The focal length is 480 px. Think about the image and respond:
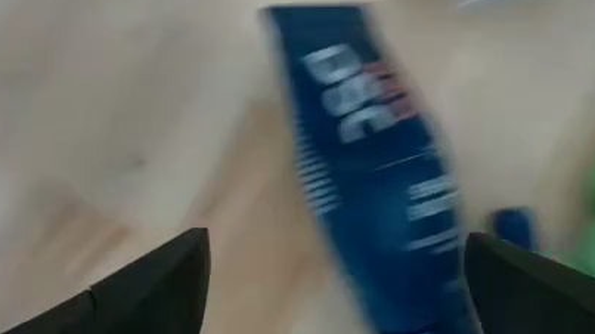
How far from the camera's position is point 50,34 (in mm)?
128

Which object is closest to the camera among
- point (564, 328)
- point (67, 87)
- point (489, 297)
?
point (564, 328)

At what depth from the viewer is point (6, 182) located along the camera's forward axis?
12.8 cm

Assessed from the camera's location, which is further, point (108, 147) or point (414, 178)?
point (108, 147)

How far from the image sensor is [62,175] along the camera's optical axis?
0.130 metres

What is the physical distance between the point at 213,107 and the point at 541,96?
0.097 metres

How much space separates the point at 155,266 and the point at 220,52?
0.227ft

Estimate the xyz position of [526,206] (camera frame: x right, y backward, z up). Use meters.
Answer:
(0.069, -0.144, -0.012)

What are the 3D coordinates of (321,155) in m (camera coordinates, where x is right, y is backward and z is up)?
(0.005, -0.107, 0.002)

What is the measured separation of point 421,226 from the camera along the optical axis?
0.106 meters

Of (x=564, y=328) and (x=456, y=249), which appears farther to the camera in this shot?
(x=456, y=249)

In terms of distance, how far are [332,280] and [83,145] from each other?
0.261ft

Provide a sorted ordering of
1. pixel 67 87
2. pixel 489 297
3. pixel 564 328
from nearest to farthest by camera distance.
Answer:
pixel 564 328
pixel 489 297
pixel 67 87

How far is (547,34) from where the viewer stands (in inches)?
5.60

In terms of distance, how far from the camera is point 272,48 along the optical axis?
0.134m

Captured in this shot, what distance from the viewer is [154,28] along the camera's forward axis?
0.130 m

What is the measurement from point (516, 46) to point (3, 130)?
0.482 ft

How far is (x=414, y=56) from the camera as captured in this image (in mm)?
138

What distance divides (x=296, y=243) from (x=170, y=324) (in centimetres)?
6.0

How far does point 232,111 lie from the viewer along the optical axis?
0.439 ft

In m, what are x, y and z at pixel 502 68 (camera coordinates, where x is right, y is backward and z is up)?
(0.061, -0.141, 0.029)

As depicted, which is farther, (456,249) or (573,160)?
(573,160)

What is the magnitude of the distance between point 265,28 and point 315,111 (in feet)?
0.132
